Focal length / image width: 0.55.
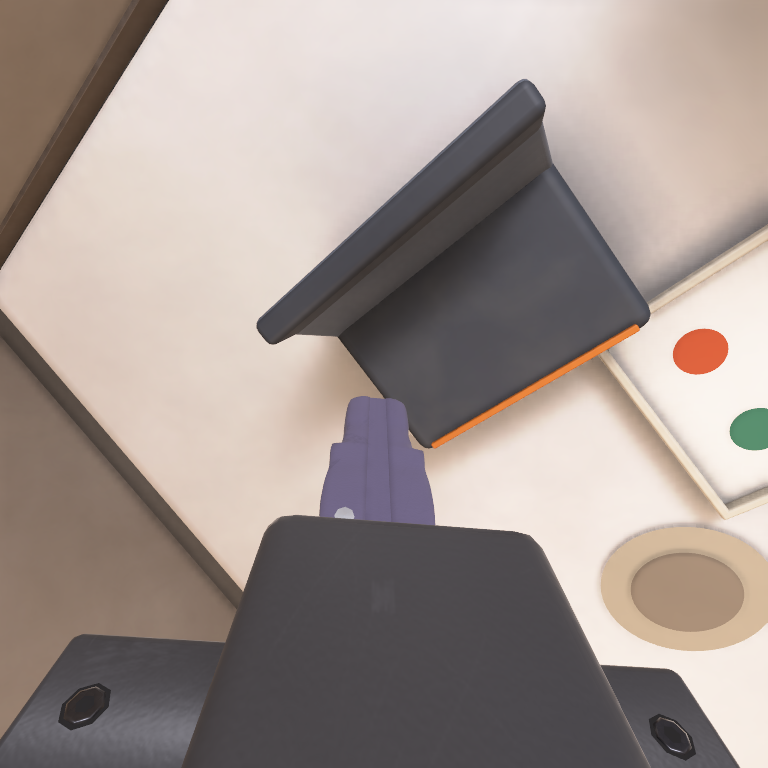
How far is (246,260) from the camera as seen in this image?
1.070ft

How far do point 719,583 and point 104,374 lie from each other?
52.1 centimetres

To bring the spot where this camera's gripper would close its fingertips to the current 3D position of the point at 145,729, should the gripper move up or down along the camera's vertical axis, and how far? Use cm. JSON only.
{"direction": "down", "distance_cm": 2.4}

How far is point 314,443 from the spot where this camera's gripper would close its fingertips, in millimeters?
206

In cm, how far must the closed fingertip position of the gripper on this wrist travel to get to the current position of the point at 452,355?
9.9

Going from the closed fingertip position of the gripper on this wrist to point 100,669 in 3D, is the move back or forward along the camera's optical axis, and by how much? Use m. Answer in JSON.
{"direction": "back", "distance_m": 0.116}

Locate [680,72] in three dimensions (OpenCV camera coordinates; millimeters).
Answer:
(153, -161, 226)

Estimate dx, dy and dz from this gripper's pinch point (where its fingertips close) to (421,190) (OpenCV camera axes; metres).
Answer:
(0.018, -0.087, 0.000)

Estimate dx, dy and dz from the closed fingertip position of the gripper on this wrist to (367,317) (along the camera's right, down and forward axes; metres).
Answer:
(-0.007, -0.052, 0.091)

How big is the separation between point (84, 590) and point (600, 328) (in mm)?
1533

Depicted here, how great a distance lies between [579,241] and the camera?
0.22 meters

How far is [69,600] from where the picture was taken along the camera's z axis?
120.6cm

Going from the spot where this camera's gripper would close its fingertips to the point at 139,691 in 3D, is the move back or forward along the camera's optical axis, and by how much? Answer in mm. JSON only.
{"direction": "back", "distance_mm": 118}

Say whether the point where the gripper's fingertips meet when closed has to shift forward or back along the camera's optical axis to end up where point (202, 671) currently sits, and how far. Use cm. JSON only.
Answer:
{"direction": "back", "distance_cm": 11.5}

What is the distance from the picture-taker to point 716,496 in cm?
27.4

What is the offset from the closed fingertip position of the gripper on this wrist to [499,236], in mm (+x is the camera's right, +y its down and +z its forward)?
(63, -89, 57)

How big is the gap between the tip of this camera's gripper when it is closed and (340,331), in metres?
0.11

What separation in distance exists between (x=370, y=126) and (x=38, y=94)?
113.3 cm

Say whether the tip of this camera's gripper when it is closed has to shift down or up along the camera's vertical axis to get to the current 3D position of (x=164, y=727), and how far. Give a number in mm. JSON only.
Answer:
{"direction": "down", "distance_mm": 24}

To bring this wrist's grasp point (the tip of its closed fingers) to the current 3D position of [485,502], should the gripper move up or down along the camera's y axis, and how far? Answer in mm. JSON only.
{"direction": "down", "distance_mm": 79}
